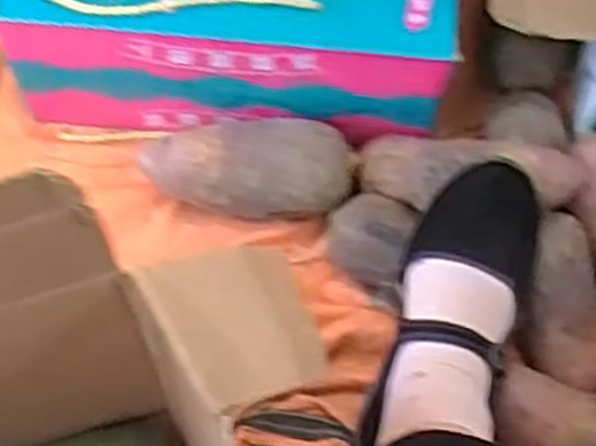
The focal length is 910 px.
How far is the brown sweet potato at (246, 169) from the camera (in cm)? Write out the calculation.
Opposite edges: (142, 169), (354, 169)
Physical size ~ 16.8 cm
Apparent size = 354 - 142 = 212 px
Depth = focal length * physical size / apparent size = 910 * 16.8 / 212 = 72.1 cm
